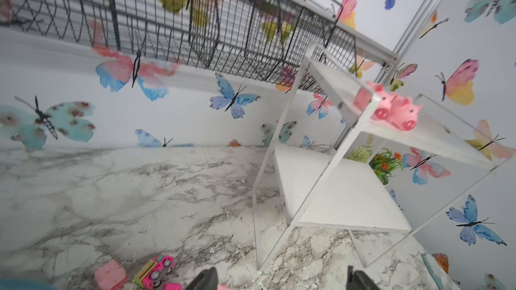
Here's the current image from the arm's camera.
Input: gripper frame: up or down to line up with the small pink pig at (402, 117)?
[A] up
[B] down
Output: [A] up
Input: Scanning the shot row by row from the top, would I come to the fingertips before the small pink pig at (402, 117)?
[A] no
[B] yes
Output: [A] no
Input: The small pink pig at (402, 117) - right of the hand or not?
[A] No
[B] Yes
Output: [B] Yes
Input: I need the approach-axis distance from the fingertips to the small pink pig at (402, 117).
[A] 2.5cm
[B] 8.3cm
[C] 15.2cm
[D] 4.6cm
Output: [C] 15.2cm
